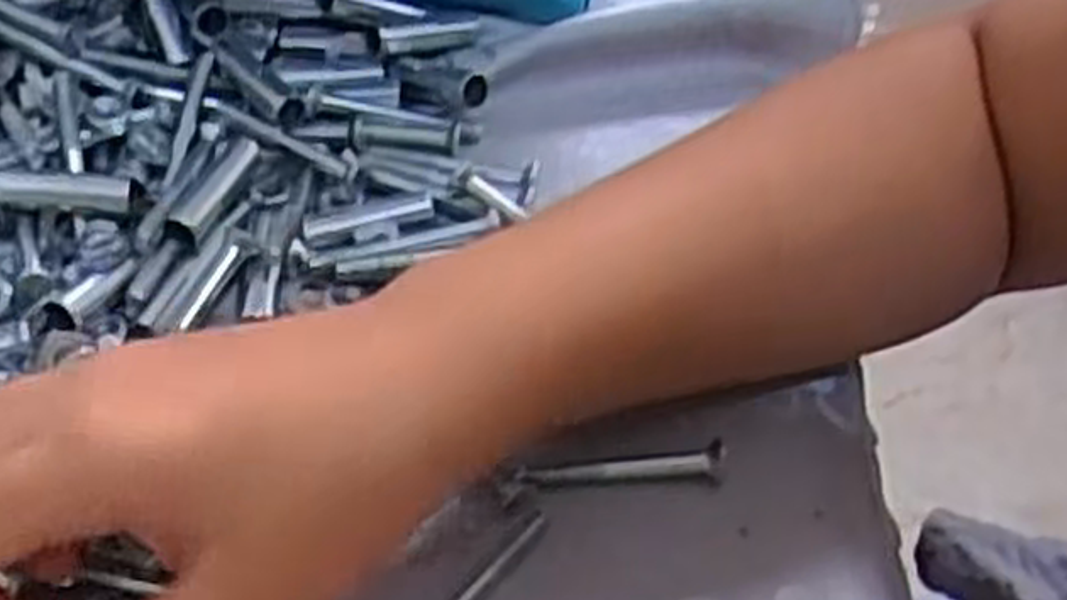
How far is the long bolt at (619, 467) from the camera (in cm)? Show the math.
Edges: (518, 481), (723, 448)
Actual size ~ 5.4 cm
Size in the image = sqrt((723 - 518)**2 + (481 - 448)**2) = 208 px
Focal length ~ 1350 px
Distance from the camera = focal length * actual size / size in the image = 1350 * 5.4 / 208 = 35.0 cm
